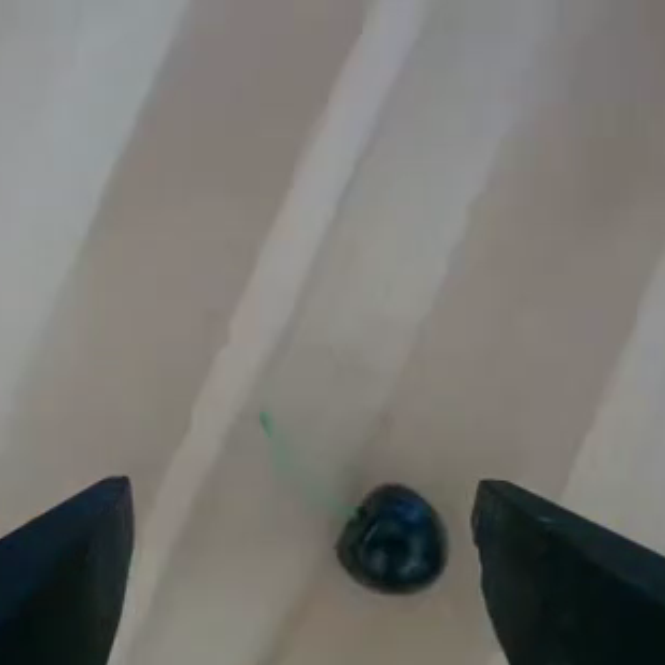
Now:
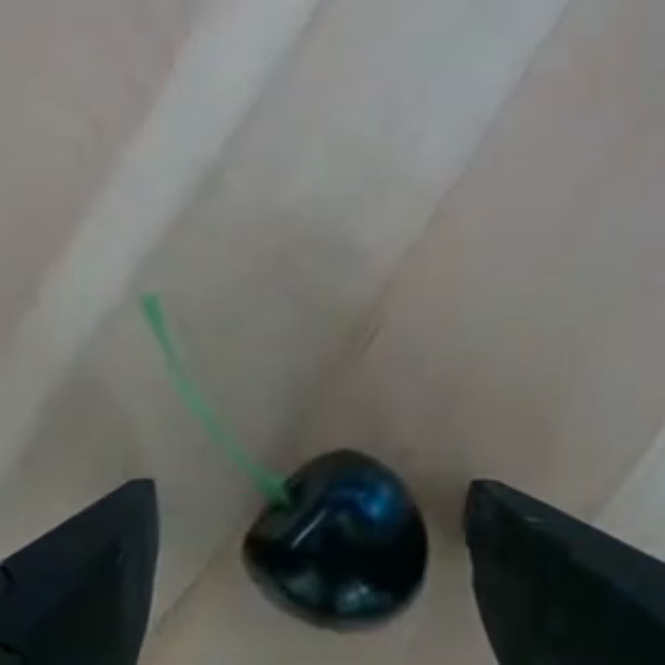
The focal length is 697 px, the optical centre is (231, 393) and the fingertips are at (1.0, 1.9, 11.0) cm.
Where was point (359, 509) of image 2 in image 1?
[402, 517]
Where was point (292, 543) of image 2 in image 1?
[365, 542]
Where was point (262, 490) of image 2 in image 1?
[341, 514]
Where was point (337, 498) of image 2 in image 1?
[389, 511]
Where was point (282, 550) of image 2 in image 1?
[359, 547]
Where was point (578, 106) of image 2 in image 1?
[490, 258]
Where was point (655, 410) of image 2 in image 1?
[576, 431]
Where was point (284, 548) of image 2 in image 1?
[360, 545]
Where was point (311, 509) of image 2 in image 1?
[373, 519]
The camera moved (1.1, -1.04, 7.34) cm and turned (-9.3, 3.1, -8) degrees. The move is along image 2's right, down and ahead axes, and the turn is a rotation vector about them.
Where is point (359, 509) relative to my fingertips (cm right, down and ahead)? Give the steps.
Match in image 1: (402, 517)
Lens distortion: small
With the camera's turn undone = (402, 517) rotated by (9.3, -3.1, 8) degrees = (349, 421)
Parallax in y = 421 - 509 = -88 px
Pixels from centre = 421 - 393 = 28 px
Depth = (focal length × move down - pixels from centre × move ahead) / parallax = (697 × (-1.04) - 28 × 7.34) / (-88) = (-724.88 - 205.52) / (-88) = -930.4 / (-88) = 10.6 cm
Right of the camera = (x - centre x) × depth / focal length = (359 - 231) × 10.6 / 697 = 1.9 cm
Down from the camera = (y - centre y) × depth / focal length = (509 - 393) × 10.6 / 697 = 1.8 cm
Offset = (right, down, depth) - fingertips = (1.9, 1.8, 10.6) - (1.0, 1.9, 11.0) = (0.9, -0.1, -0.4) cm
Between the fingers? yes
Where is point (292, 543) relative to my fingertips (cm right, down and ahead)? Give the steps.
Match in image 1: (365, 542)
Lens distortion: small
With the camera's turn undone = (365, 542) rotated by (9.3, -3.1, 8) degrees = (310, 440)
Parallax in y = 440 - 543 = -103 px
Pixels from centre = 440 - 393 = 47 px
Depth = (focal length × move down - pixels from centre × move ahead) / parallax = (697 × (-1.04) - 47 × 7.34) / (-103) = (-724.88 - 344.98) / (-103) = -1069.86 / (-103) = 10.4 cm
Right of the camera = (x - centre x) × depth / focal length = (292 - 231) × 10.4 / 697 = 0.9 cm
Down from the camera = (y - centre y) × depth / focal length = (543 - 393) × 10.4 / 697 = 2.2 cm
Offset = (right, down, depth) - fingertips = (0.9, 2.2, 10.4) - (1.0, 1.9, 11.0) = (-0.1, 0.3, -0.6) cm
Between the fingers? yes
